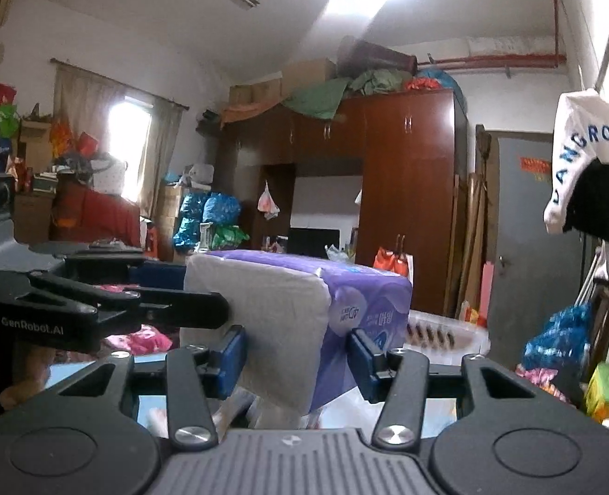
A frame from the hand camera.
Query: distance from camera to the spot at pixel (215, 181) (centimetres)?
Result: Roughly 394.1 centimetres.
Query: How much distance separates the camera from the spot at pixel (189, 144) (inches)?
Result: Roughly 158.6 inches.
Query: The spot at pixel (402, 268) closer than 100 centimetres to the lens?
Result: No.
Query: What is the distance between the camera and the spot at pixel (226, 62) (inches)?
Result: Roughly 154.1 inches.
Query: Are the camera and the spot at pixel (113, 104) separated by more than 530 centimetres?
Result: No.
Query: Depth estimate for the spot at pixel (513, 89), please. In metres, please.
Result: Roughly 2.578 metres.
